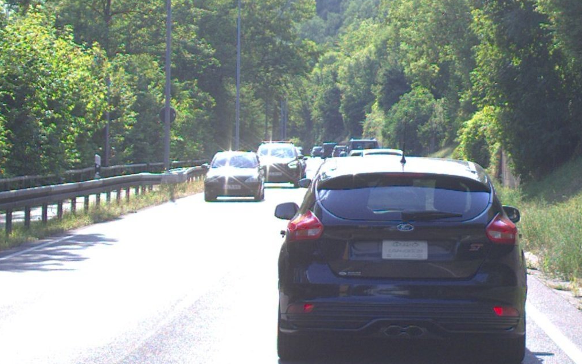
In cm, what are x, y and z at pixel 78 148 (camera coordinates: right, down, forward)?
(-622, -99, 5794)

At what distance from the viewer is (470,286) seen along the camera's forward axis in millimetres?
13143

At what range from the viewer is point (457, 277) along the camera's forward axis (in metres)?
13.2

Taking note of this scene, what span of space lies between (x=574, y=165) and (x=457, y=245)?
38227 mm

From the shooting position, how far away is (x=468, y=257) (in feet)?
43.3

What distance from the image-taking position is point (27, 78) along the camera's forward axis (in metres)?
54.6

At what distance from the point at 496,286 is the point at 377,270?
0.81m

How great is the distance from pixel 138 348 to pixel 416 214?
2.86 metres

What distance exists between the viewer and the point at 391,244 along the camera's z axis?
13.3 meters

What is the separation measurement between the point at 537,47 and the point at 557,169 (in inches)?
128

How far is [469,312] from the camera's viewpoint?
1312 centimetres

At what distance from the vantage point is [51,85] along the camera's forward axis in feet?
180

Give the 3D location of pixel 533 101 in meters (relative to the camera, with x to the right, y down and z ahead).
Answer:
(6.35, -2.09, 51.32)

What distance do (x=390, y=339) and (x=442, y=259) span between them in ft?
2.31

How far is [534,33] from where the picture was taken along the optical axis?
49.4 m

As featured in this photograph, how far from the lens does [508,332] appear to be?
13.2 m

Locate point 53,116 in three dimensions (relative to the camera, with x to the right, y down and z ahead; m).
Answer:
(-6.52, -1.79, 54.34)
